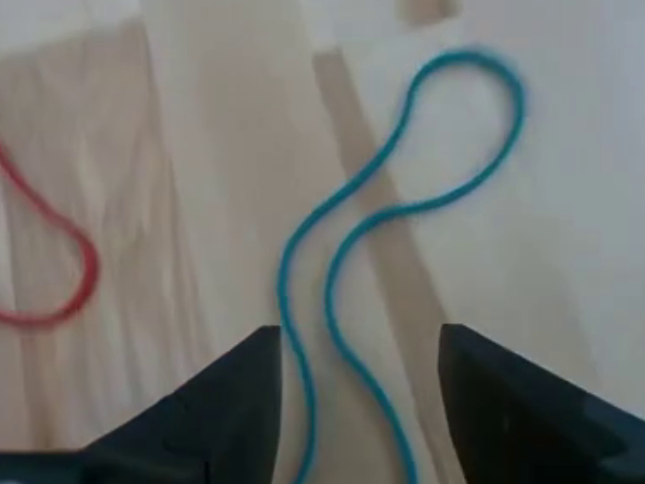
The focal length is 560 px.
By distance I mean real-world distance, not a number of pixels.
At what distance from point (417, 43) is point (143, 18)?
80mm

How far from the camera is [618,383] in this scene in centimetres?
12.9

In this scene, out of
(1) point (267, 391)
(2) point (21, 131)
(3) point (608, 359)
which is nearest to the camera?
(1) point (267, 391)

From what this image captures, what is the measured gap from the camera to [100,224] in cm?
14.5

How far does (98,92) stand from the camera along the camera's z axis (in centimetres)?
15.7

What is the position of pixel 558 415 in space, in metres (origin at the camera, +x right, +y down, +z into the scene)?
(0.029, 0.022, 0.069)

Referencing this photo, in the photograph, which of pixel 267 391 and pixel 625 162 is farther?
pixel 625 162

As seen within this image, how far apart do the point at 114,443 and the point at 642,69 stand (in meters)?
0.158

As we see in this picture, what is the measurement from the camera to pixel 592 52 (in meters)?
0.154

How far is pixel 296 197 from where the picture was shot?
145mm

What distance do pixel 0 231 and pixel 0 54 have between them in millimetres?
55

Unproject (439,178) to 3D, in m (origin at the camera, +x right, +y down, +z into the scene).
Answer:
(0.030, -0.016, 0.145)

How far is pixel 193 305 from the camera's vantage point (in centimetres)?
13.8

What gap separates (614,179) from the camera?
143mm

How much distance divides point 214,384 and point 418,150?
3.63 inches

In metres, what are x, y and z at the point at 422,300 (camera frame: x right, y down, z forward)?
(0.024, 0.014, 0.136)

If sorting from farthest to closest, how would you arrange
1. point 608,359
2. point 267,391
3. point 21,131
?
point 21,131 > point 608,359 > point 267,391

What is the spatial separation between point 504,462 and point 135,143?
12.1 cm

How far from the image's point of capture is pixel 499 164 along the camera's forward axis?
0.478 ft

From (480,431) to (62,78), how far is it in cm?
14.4

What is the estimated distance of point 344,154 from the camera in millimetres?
148

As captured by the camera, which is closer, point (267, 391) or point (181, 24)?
point (267, 391)

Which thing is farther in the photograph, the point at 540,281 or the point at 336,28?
the point at 336,28
